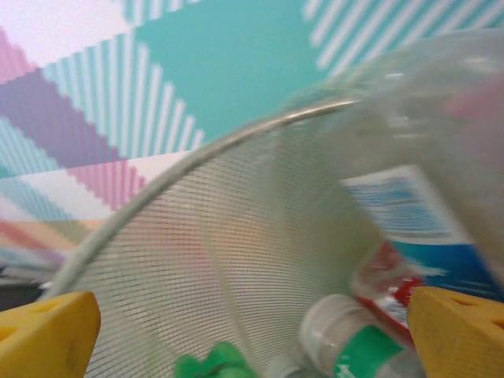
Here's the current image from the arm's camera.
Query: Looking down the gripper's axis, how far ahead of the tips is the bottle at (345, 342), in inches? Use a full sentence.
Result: The axial distance from the jaws to the bottle at (345, 342) is 1.4 inches.
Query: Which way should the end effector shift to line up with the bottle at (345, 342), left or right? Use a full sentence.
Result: The side of the gripper that the bottle at (345, 342) is on is the right.
